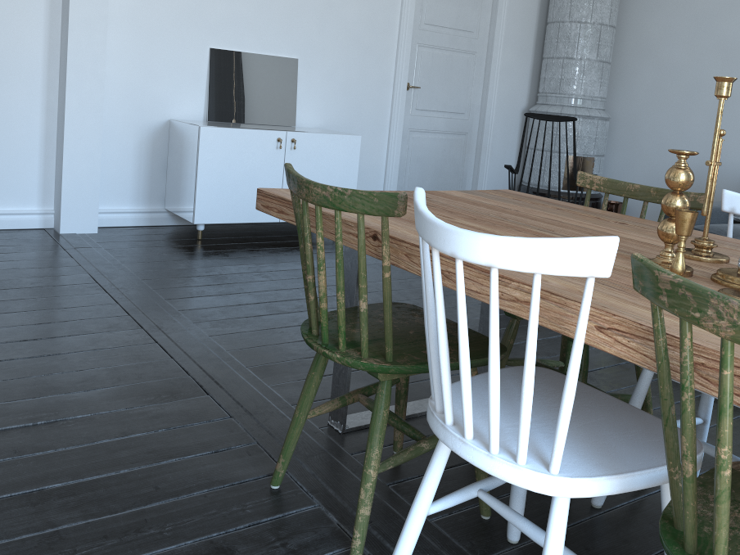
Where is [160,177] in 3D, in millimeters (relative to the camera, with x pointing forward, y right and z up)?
(4858, -1426, 682)

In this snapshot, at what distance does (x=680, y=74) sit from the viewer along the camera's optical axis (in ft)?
19.5

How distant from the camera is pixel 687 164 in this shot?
1.41 m

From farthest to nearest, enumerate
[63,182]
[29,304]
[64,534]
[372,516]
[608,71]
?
[608,71] > [63,182] > [29,304] > [372,516] > [64,534]

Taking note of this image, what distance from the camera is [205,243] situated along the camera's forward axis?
4.54 m

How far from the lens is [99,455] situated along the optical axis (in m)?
1.98

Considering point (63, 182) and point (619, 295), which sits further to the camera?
point (63, 182)

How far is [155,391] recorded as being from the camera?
2387mm

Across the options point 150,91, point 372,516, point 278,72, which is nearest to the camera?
point 372,516

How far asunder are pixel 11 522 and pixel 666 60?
19.7ft

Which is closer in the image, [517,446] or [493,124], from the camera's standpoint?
[517,446]

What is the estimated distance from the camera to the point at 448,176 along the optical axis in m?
6.40

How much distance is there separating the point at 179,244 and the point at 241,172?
0.60 metres

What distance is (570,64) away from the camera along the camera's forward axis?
615 cm

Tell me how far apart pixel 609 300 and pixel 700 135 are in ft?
17.7

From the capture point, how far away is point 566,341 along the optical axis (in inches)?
94.1

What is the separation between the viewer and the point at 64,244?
4.16 metres

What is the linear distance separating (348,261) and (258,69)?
3.30 meters

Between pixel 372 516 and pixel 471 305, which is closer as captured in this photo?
pixel 372 516

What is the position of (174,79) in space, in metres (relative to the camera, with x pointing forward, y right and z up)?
(4.73, -1.32, 1.33)

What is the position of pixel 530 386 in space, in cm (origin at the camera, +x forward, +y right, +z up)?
(115, 25, -17)

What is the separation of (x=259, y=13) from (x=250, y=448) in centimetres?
372

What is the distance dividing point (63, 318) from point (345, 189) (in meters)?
1.94
